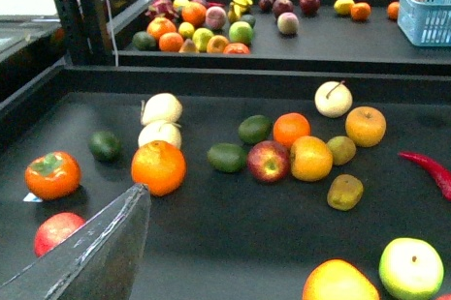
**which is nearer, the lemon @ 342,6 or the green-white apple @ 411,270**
the green-white apple

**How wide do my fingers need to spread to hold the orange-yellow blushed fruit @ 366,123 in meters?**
around 0.086 meters

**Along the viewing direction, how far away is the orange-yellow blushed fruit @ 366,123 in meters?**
around 0.845 meters

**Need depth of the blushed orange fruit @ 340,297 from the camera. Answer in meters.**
around 0.458 meters

